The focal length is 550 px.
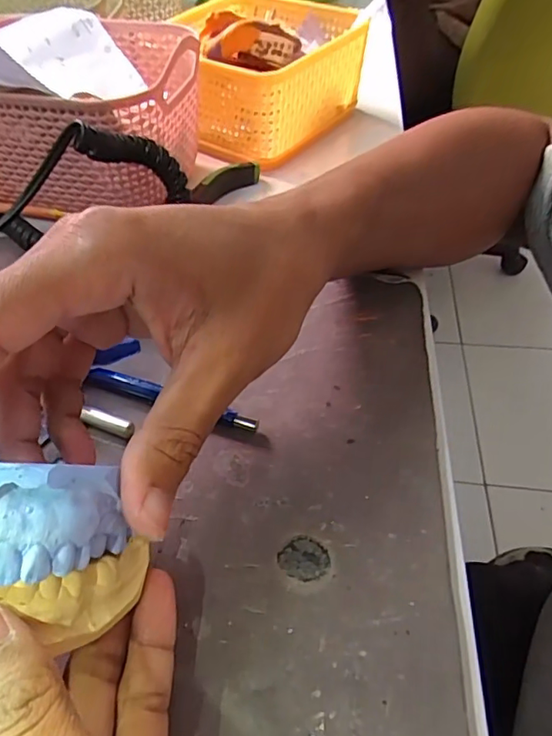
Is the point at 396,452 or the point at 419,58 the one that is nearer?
the point at 396,452

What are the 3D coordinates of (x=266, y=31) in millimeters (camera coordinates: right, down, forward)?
(-10, -238, 410)

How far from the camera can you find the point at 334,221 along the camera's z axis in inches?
8.34

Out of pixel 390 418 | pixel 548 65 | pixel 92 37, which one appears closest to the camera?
pixel 390 418

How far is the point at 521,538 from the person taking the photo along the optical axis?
3.669ft

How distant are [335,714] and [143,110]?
29.3 centimetres

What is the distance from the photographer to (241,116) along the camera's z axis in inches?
15.12

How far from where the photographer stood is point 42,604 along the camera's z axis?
4.87 inches

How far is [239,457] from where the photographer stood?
23.4 centimetres

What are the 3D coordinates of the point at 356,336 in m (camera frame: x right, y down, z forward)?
(0.039, -0.015, 0.288)

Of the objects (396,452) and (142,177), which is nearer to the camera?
(396,452)

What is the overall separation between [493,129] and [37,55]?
282 mm

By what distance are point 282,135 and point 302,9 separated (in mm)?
134

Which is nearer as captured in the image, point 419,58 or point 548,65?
point 419,58

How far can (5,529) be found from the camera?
0.385ft

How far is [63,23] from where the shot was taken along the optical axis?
35.6cm

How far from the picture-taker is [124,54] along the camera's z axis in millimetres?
368

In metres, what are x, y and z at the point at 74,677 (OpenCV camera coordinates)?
(-0.059, 0.090, 0.147)

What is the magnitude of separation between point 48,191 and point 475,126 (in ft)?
0.820

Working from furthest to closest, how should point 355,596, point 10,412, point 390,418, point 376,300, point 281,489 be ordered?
point 376,300, point 390,418, point 281,489, point 355,596, point 10,412

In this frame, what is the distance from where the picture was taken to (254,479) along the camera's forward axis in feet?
0.744

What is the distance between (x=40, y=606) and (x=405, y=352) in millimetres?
207

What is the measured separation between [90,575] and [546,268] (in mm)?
323
